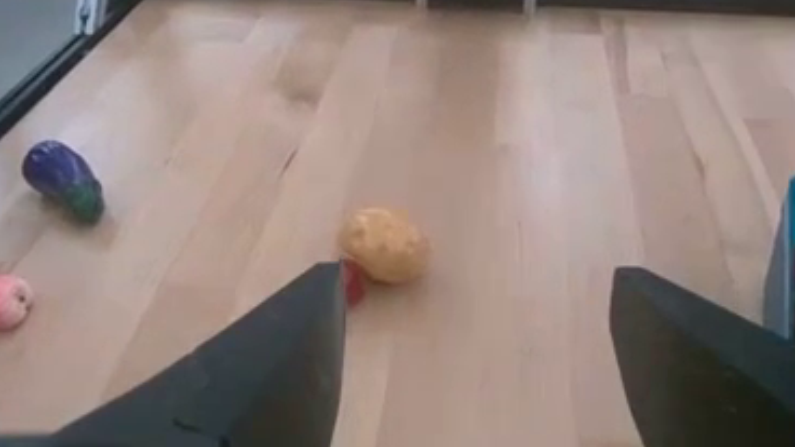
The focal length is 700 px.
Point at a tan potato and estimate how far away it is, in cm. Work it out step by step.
Pixel: (381, 240)
Opposite edges: (353, 216), (419, 275)
Span in pixels = sqrt((419 - 353)^2 + (275 - 216)^2) = 89 px
Actual span ≈ 5.1 cm
Distance = focal length * actual span / span in pixels = 700 * 5.1 / 89 = 40.1 cm
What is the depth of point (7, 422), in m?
0.337
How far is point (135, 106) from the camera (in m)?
0.567
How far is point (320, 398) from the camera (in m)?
0.098
